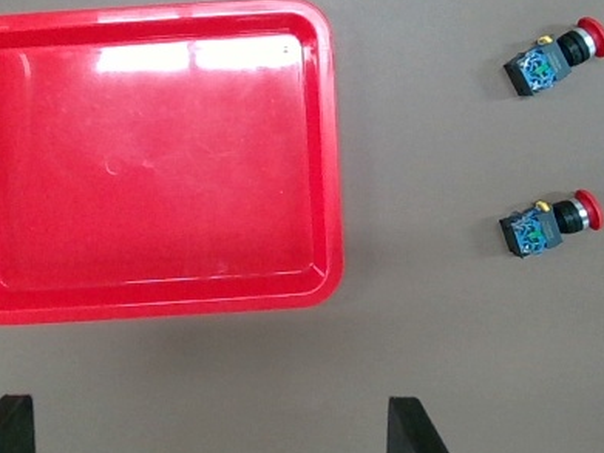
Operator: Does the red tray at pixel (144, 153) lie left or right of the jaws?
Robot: Left
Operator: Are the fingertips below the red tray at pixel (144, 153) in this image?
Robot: Yes
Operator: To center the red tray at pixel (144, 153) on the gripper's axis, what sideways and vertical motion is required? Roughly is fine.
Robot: Left 9 centimetres; up 6 centimetres
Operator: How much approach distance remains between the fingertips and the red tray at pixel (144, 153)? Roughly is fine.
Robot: 38 centimetres
